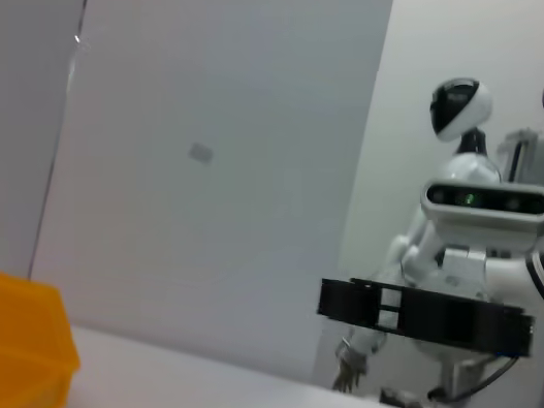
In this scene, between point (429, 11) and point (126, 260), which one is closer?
point (126, 260)

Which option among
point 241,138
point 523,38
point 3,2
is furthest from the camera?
point 523,38

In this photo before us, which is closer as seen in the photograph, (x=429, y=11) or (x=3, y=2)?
(x=3, y=2)

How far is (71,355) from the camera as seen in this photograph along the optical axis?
0.538m

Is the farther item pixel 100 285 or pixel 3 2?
pixel 100 285

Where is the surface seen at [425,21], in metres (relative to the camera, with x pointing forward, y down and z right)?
(2.575, -0.748, 0.628)

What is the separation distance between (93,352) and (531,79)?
2.320 metres

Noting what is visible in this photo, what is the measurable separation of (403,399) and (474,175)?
35.00 inches

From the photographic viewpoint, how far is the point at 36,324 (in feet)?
1.762

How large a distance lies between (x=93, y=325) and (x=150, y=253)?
0.123 meters

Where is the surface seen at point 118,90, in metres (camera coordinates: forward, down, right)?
(0.828, -0.150, -0.203)

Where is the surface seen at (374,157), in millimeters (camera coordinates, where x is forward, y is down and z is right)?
(2616, -194, 425)

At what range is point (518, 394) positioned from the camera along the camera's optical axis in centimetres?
199.2

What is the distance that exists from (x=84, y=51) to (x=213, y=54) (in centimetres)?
17.2

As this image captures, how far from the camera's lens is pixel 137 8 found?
0.820 meters

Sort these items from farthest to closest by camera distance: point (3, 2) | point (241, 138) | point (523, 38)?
1. point (523, 38)
2. point (241, 138)
3. point (3, 2)

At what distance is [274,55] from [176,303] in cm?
34.9

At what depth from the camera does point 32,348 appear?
539mm

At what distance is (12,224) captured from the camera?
2.584 feet

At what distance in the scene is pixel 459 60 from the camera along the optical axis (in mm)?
2574

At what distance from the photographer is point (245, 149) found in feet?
2.682

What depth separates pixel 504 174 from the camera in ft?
6.621

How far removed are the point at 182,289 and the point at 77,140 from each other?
9.52 inches
